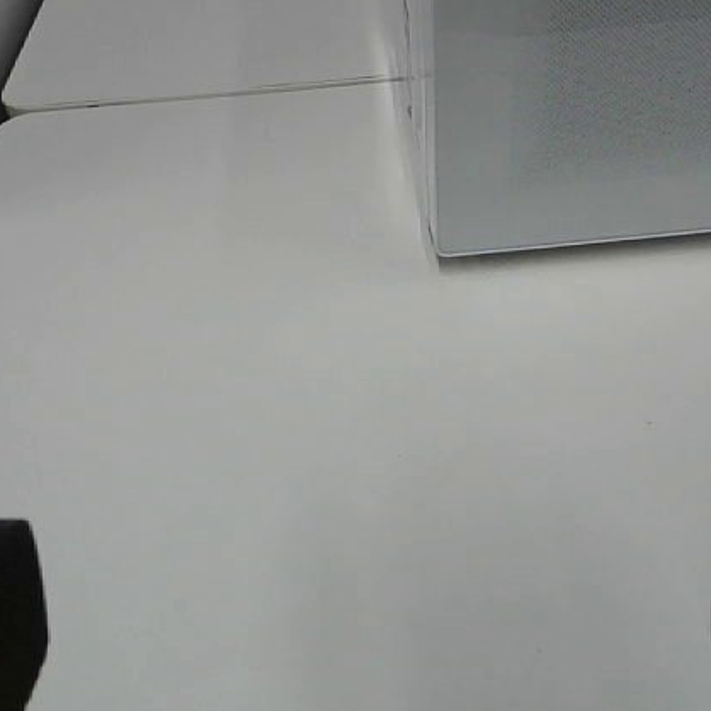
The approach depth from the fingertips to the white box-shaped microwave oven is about 35.3 centimeters.
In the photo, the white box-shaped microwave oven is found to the right of the gripper.
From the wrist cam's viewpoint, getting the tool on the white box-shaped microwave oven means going up.
